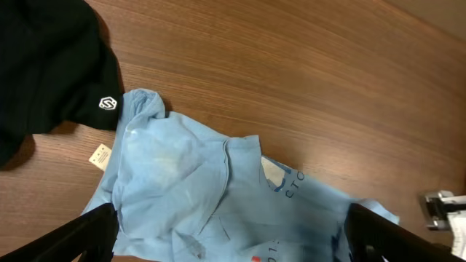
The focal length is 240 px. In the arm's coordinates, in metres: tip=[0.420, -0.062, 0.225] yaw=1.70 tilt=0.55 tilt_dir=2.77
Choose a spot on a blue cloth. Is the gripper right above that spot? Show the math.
Blue cloth: pixel (207, 209)
Going straight down, the gripper lands at: (183, 160)
Error right in the picture ~ 0.033 m
Error up in the picture ~ -0.067 m
Picture right, in the arm's axes = (cos(yaw), sin(yaw)) = (cos(1.70), sin(1.70)) = (-0.129, 0.992)
Picture up, in the arm's axes = (-sin(yaw), cos(yaw)) = (-0.992, -0.129)
Move = error right * picture right + error up * picture up = 0.033 * (-0.129, 0.992) + (-0.067) * (-0.992, -0.129) = (0.062, 0.041) m
New position = tip + move = (0.420, -0.062) + (0.062, 0.041) = (0.482, -0.021) m
Distance to move = sqrt(0.062**2 + 0.041**2) = 0.074 m
Lined up (within 0.02 m)? 0.074 >= 0.02, so no
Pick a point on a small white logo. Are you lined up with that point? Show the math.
Small white logo: pixel (107, 105)
Going straight down, the gripper lands at: (183, 160)
Error right in the picture ~ -0.092 m
Error up in the picture ~ 0.068 m
Picture right, in the arm's axes = (cos(yaw), sin(yaw)) = (cos(1.70), sin(1.70)) = (-0.129, 0.992)
Picture up, in the arm's axes = (-sin(yaw), cos(yaw)) = (-0.992, -0.129)
Move = error right * picture right + error up * picture up = -0.092 * (-0.129, 0.992) + 0.068 * (-0.992, -0.129) = (-0.056, -0.100) m
New position = tip + move = (0.420, -0.062) + (-0.056, -0.100) = (0.364, -0.162) m
Distance to move = sqrt((-0.056)**2 + (-0.100)**2) = 0.115 m
Lined up (within 0.02 m)? 0.115 >= 0.02, so no
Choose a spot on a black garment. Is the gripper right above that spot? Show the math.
Black garment: pixel (59, 69)
Going straight down, the gripper lands at: (183, 160)
Error right in the picture ~ -0.137 m
Error up in the picture ~ 0.102 m
Picture right, in the arm's axes = (cos(yaw), sin(yaw)) = (cos(1.70), sin(1.70)) = (-0.129, 0.992)
Picture up, in the arm's axes = (-sin(yaw), cos(yaw)) = (-0.992, -0.129)
Move = error right * picture right + error up * picture up = -0.137 * (-0.129, 0.992) + 0.102 * (-0.992, -0.129) = (-0.084, -0.149) m
New position = tip + move = (0.420, -0.062) + (-0.084, -0.149) = (0.336, -0.211) m
Distance to move = sqrt((-0.084)**2 + (-0.149)**2) = 0.171 m
Lined up (within 0.02 m)? 0.171 >= 0.02, so no
